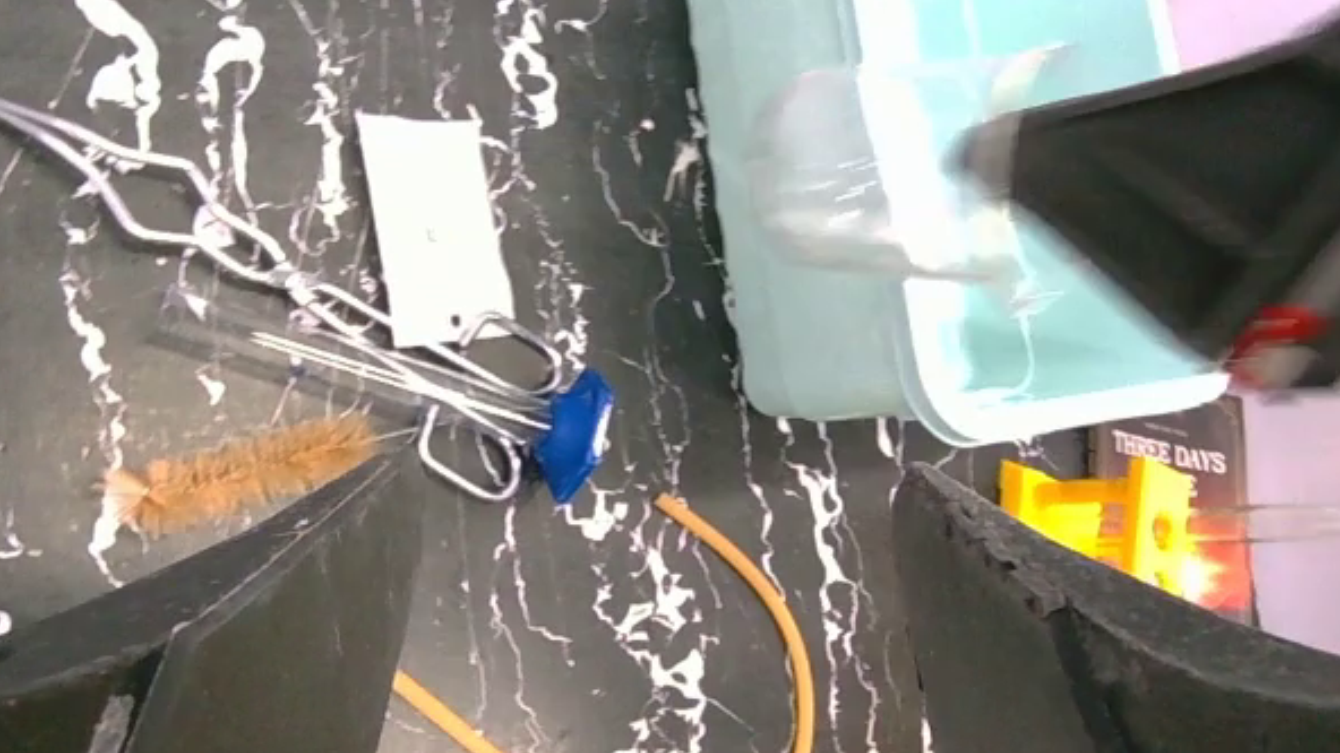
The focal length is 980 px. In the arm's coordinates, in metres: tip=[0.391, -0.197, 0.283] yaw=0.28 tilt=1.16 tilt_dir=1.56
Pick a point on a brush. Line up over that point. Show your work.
Brush: at (207, 487)
Spot straight below the gripper: (275, 527)
Error right in the picture ≈ -0.029 m
Error up in the picture ≈ 0.012 m
Picture right, in the arm's axes = (cos(yaw), sin(yaw)) = (cos(0.28), sin(0.28)) = (0.961, 0.276)
Picture up, in the arm's axes = (-sin(yaw), cos(yaw)) = (-0.276, 0.961)
Move = error right × picture right + error up × picture up = -0.029 × (0.961, 0.276) + 0.012 × (-0.276, 0.961) = (-0.031, 0.004) m
Goal = tip + move = (0.391, -0.197) + (-0.031, 0.004) = (0.360, -0.193) m
Length of the move = √((-0.031)² + 0.004²) = 0.031 m
Lined up before moving (within 0.02 m)? 0.031 ≥ 0.02, so no
